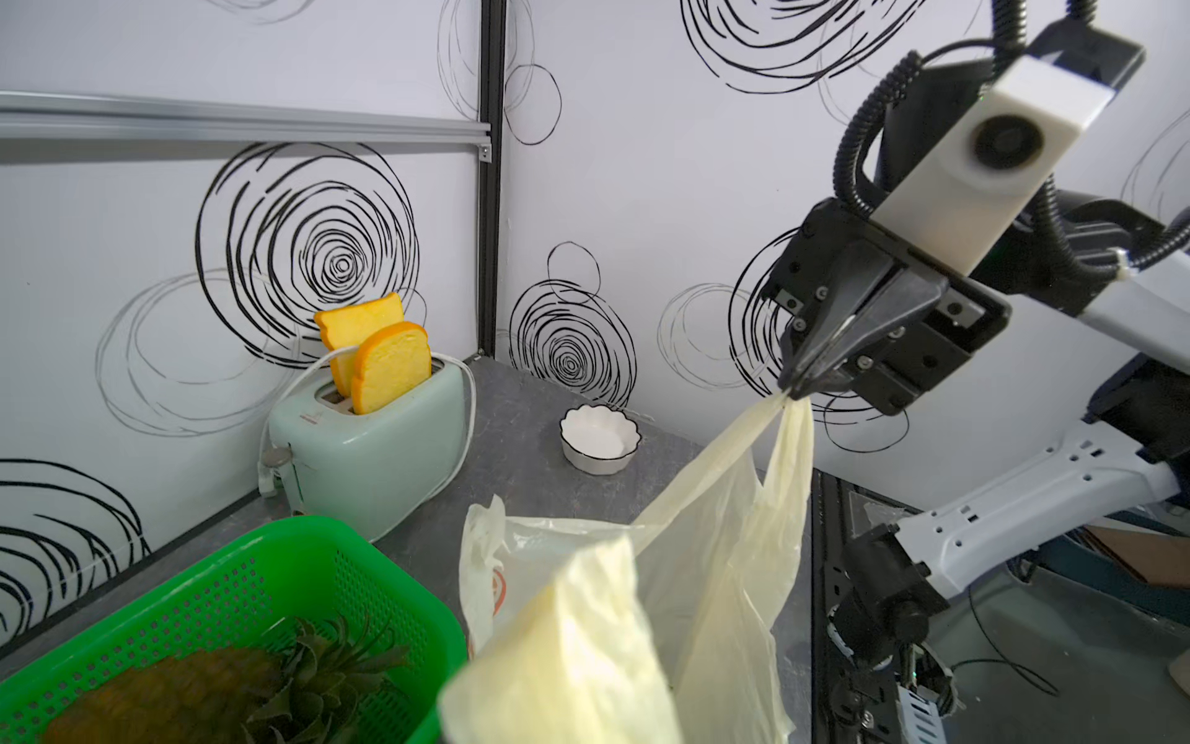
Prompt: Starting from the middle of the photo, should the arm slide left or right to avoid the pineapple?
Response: Right

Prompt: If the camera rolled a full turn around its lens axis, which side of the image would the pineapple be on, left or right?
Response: Left

